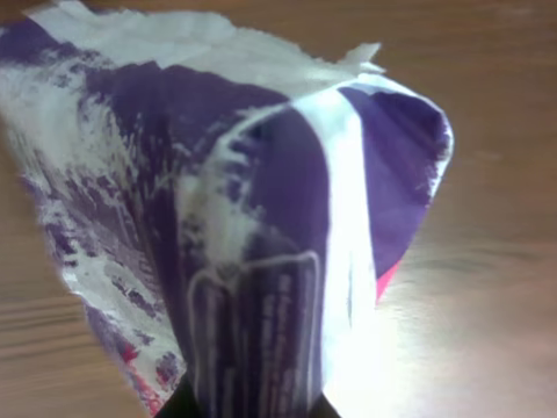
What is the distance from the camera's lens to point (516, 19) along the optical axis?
23.4 cm

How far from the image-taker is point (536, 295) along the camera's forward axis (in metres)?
0.310

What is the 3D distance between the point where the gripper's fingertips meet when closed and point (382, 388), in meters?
0.241

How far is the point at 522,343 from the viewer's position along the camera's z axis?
1.059 feet

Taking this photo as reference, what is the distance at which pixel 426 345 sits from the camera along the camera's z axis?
29.3 centimetres

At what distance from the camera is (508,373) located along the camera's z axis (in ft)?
1.080

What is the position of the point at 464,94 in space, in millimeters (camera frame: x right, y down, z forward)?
(113, -70, 239)

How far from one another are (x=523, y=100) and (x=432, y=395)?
0.229 meters

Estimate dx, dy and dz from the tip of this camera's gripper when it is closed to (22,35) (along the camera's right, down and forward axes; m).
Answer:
(-0.108, -0.114, 0.066)

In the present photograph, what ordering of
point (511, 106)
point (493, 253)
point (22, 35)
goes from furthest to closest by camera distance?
1. point (493, 253)
2. point (511, 106)
3. point (22, 35)

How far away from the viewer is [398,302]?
0.273 meters

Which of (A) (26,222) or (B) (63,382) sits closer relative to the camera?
(A) (26,222)

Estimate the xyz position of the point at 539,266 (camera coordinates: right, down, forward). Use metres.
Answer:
(0.196, 0.043, 0.301)

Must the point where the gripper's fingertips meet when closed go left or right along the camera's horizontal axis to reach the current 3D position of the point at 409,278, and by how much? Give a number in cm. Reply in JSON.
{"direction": "right", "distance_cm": 9.9}

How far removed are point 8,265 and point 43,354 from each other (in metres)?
0.060

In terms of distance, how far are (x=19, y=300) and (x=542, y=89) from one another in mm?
343

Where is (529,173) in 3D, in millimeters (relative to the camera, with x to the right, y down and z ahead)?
(171, -24, 272)

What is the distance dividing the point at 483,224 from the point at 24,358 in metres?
0.308

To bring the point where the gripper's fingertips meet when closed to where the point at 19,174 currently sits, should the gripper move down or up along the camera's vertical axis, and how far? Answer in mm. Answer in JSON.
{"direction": "up", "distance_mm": 52}

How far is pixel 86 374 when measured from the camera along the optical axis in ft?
0.728

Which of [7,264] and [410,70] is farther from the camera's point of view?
[410,70]

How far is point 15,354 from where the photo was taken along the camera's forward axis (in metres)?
0.206

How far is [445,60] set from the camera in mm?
229

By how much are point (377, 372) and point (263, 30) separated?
0.812ft

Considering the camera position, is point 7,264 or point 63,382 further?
point 63,382

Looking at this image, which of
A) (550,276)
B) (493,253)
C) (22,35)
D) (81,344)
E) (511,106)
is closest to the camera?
(22,35)

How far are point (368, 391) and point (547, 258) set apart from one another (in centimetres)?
16.8
